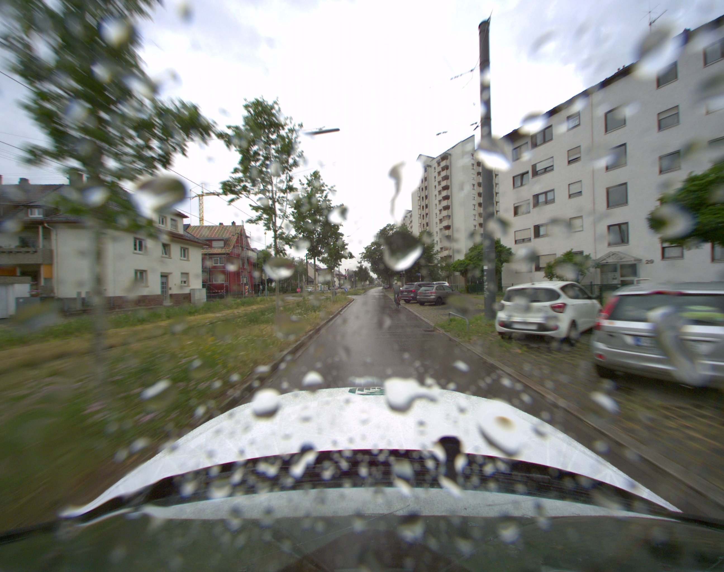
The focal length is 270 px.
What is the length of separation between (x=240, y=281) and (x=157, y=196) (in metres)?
43.8

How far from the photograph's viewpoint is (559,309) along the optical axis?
6147mm

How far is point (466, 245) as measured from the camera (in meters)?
68.6

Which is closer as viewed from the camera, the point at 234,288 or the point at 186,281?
the point at 186,281

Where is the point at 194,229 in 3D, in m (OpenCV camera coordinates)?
(-29.14, -9.22, 45.80)

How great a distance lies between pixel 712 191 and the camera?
23.8ft

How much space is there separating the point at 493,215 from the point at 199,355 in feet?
33.3

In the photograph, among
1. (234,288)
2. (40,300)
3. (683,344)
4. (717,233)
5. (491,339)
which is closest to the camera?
(683,344)

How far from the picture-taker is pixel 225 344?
202 inches

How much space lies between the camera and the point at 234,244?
43.6 metres

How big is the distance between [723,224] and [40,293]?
1273 inches

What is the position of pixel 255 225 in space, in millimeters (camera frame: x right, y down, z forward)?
(-3262, -1711, 7928)

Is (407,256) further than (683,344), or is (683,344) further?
(407,256)

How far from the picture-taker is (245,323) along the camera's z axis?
854cm

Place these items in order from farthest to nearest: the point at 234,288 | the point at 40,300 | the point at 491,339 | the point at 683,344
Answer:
the point at 234,288
the point at 40,300
the point at 491,339
the point at 683,344

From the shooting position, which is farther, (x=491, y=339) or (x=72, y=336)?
(x=72, y=336)

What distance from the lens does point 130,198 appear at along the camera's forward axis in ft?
10.2

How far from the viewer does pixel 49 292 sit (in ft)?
66.7

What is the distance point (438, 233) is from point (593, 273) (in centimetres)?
5794

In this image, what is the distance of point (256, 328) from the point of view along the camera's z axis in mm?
7880

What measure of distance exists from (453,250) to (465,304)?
2241 inches

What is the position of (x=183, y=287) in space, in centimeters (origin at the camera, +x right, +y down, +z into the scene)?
(-1956, 35, 2879)

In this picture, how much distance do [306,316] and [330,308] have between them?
4.59 metres
